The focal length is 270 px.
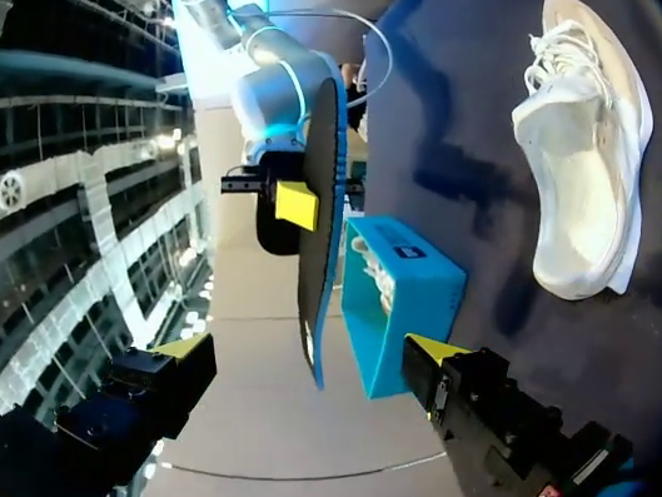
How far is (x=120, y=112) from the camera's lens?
361.4 cm

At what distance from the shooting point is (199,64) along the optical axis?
4.483ft

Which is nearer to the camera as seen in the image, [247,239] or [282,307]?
[282,307]

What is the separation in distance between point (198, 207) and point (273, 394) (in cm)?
621.8

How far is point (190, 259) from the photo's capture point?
22.290 feet

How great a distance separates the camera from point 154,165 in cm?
498.2

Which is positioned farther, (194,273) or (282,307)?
(194,273)

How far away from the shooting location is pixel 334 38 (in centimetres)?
161.1

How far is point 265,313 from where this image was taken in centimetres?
239.1

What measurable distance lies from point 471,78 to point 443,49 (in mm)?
111

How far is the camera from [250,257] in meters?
2.734

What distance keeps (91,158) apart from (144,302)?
129.75 inches

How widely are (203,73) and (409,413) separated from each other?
285.4 cm

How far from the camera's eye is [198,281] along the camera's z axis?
677.5 cm

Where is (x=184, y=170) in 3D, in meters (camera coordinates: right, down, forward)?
(-3.875, -2.057, 6.065)

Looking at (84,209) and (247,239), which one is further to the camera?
(84,209)

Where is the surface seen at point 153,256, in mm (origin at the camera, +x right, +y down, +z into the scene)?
(-4056, 211, 5099)

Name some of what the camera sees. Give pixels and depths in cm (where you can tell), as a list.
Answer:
- insole [319,245]: 14.9 cm
- shoe [582,194]
